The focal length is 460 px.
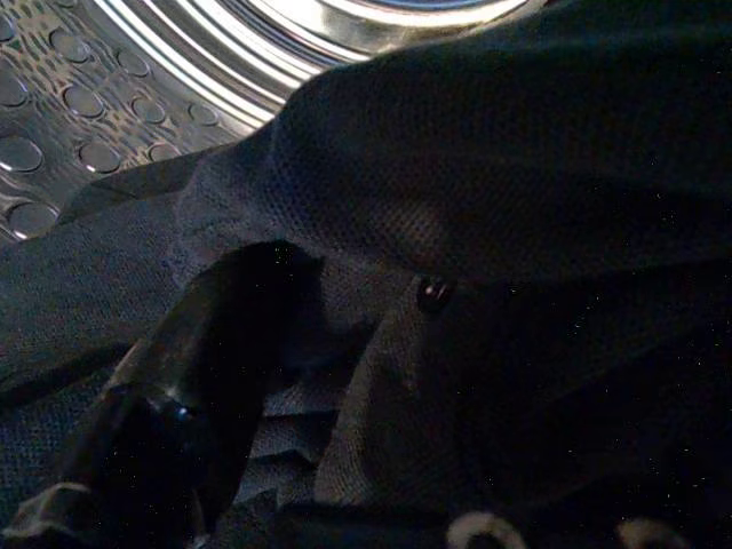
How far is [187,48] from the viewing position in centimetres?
37.2

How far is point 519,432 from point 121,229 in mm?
93

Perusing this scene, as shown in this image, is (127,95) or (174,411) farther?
(127,95)

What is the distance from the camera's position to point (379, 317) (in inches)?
3.46

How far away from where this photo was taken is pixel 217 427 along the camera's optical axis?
60mm

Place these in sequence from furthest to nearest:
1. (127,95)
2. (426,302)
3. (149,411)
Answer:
1. (127,95)
2. (426,302)
3. (149,411)

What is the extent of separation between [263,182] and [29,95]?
0.290 metres

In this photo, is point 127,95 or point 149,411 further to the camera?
point 127,95

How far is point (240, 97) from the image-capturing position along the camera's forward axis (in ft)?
1.353

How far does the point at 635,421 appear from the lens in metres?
0.065

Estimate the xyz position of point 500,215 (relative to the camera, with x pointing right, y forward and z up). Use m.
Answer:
(0.016, 0.057, 0.007)

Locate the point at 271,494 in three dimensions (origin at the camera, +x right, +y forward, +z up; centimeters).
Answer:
(-2.0, 9.7, -4.7)

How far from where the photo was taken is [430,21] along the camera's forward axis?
390 millimetres

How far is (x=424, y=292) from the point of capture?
76 mm

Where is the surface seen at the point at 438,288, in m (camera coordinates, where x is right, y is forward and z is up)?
(0.012, 0.074, -0.003)

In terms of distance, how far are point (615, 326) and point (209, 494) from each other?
0.196 feet

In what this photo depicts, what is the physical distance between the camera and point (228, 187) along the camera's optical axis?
0.227ft

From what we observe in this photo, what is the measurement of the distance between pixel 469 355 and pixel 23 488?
0.074 metres

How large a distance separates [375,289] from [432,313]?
1.5cm

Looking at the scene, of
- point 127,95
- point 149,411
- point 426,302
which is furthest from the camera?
point 127,95

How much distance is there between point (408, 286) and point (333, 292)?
0.016 m

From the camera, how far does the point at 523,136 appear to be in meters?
0.054

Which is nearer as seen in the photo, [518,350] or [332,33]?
[518,350]
